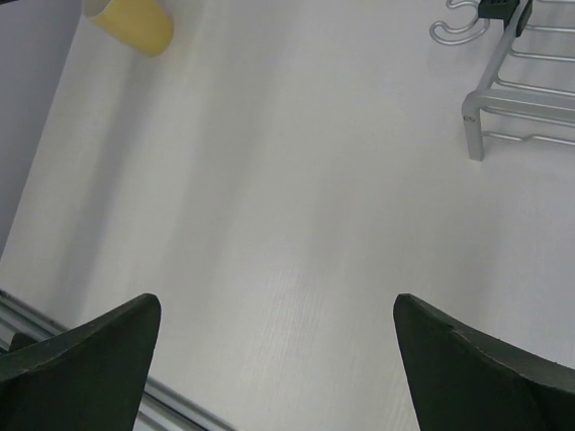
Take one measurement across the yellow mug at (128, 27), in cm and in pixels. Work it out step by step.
Physical size ≈ 9.9 cm
Opposite edges: (101, 27), (173, 27)
Size in pixels = 173 − 101 = 72 px
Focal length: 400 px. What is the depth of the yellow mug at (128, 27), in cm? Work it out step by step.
Depth = focal length × physical size / size in pixels = 400 × 9.9 / 72 = 55.0 cm
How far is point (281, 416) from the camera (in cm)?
37.6
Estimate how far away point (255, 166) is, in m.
0.45
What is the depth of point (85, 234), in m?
0.60
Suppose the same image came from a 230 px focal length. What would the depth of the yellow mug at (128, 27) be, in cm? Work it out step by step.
Depth = focal length × physical size / size in pixels = 230 × 9.9 / 72 = 31.6 cm
